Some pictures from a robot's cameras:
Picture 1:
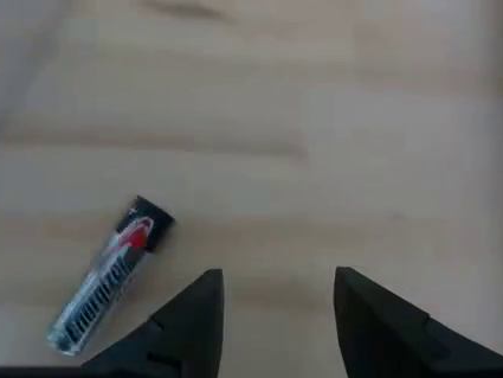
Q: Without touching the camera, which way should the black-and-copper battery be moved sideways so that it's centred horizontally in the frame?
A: right
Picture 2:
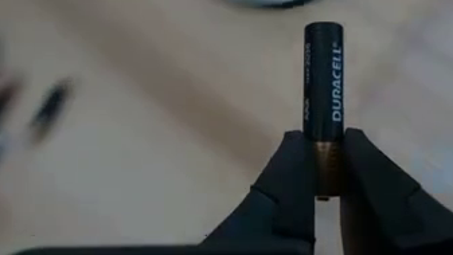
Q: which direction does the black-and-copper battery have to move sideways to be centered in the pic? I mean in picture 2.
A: left
